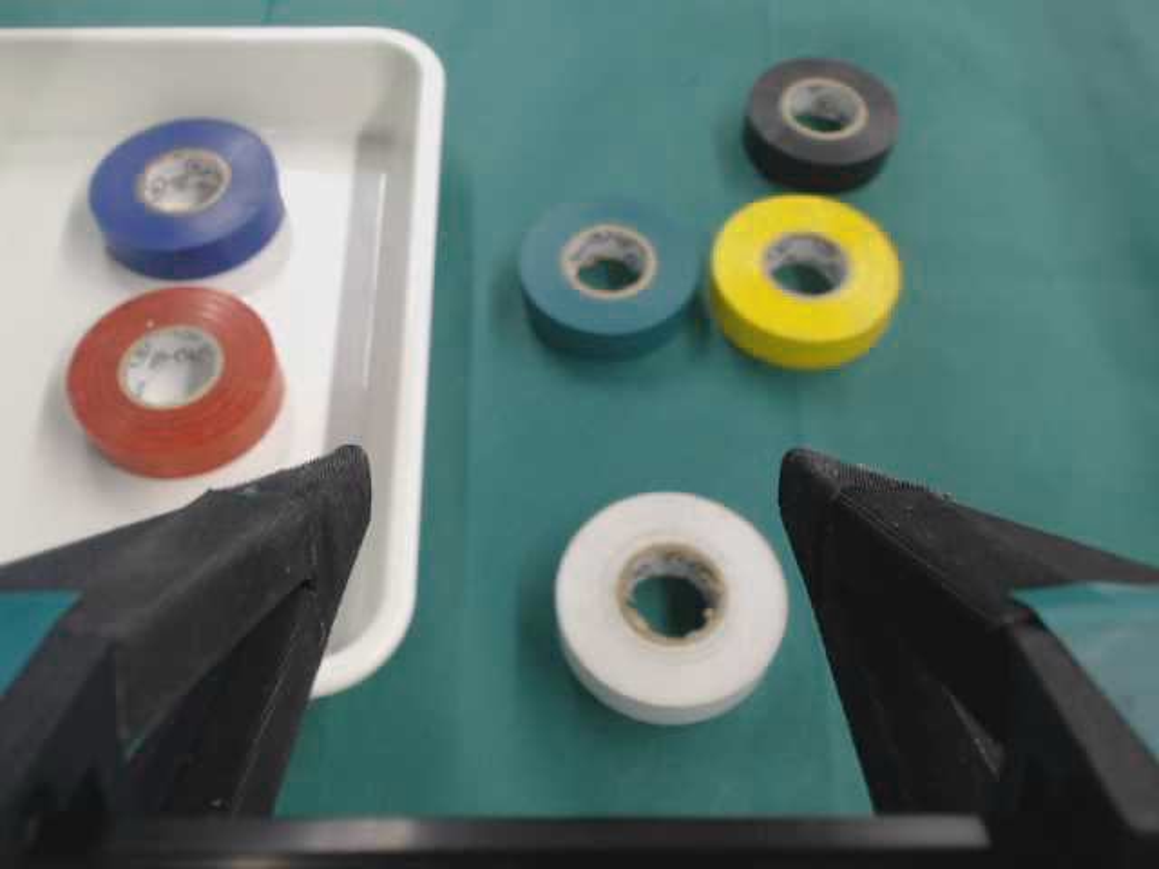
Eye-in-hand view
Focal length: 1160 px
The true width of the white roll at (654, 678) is 3.0 inches.
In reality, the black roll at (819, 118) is 2.6 inches wide.
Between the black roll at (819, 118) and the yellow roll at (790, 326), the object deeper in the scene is the black roll.
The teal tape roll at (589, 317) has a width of 2.7 inches.
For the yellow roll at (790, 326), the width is 2.9 inches.
